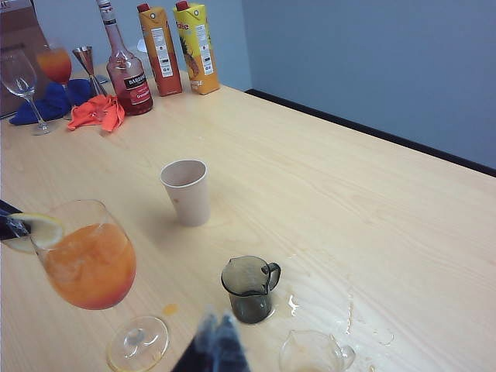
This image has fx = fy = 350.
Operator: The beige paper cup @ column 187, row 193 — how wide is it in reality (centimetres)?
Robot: ~6.1 cm
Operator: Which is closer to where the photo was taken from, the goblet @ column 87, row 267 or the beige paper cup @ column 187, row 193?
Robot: the goblet
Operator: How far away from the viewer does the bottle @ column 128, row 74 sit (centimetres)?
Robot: ~91.9 cm
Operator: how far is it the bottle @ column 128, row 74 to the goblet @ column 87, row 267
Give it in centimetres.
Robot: ~73.0 cm
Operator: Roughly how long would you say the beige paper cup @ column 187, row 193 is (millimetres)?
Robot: ~108 mm
